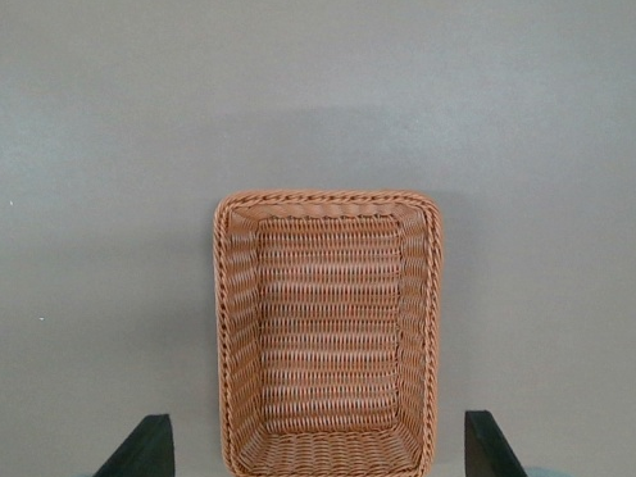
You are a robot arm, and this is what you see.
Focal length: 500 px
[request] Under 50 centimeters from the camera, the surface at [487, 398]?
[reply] No
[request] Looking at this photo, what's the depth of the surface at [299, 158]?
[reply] 57.9 centimeters
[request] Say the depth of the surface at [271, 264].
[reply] 59.6 centimeters
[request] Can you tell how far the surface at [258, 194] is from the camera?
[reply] 53.7 centimeters
